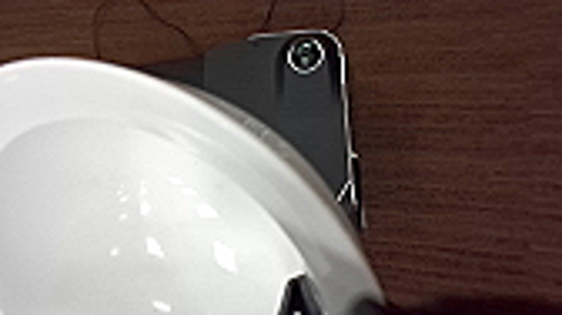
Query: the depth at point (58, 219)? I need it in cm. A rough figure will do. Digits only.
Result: 15
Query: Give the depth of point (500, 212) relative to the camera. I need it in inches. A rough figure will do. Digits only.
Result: 26
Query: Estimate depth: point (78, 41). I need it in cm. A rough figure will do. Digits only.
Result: 94
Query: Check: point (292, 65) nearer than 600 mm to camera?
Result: yes
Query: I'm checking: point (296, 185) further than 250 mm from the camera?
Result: no
